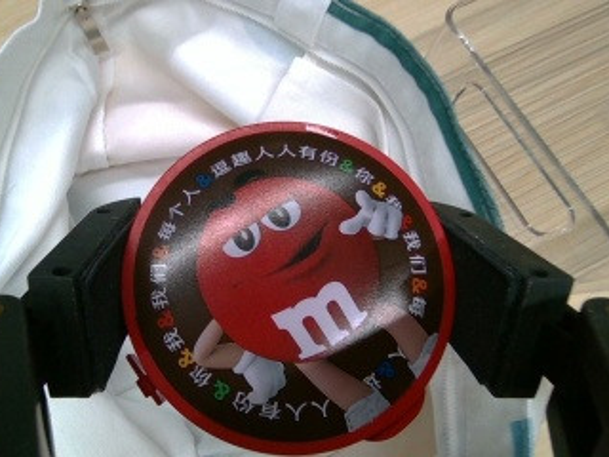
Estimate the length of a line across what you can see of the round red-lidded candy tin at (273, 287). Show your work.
Physical span ≈ 5.7 cm
Edge pixels: (124, 287), (453, 287)
Apparent span = 453 − 124 = 329 px
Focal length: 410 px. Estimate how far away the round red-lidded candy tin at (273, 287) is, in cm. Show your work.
Distance from the camera = focal length × physical span / apparent span = 410 × 5.7 / 329 = 7.1 cm
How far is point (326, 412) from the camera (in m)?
0.07
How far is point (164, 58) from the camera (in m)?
0.24
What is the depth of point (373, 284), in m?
0.07
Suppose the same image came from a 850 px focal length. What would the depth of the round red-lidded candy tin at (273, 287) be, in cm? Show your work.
Distance from the camera = focal length × physical span / apparent span = 850 × 5.7 / 329 = 14.7 cm
